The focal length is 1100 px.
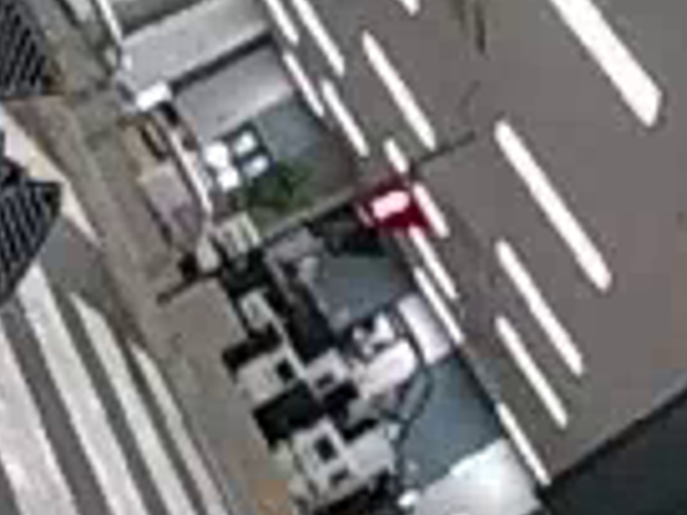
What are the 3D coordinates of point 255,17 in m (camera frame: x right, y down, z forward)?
(-0.658, -1.812, 8.153)

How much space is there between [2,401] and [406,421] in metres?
6.21

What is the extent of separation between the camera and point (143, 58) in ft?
26.45

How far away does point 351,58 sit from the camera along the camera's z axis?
26.098 ft

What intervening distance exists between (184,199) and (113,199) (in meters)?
0.57

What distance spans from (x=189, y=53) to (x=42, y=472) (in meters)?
4.95

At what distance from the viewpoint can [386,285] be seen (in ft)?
30.40

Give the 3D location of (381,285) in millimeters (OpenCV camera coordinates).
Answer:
(328, 212, 9261)

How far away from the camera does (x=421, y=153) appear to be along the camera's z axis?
326.79 inches

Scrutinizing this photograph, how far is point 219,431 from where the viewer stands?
748.3 centimetres

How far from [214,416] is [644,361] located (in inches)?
110.85

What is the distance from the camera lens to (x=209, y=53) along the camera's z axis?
26.614 feet

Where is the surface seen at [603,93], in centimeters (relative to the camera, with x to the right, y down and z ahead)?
(124.3, -78.6, 512.7)

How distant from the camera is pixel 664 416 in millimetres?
1650

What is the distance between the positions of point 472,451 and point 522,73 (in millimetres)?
4469

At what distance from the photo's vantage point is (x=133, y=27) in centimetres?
804.9

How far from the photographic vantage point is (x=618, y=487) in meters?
1.60
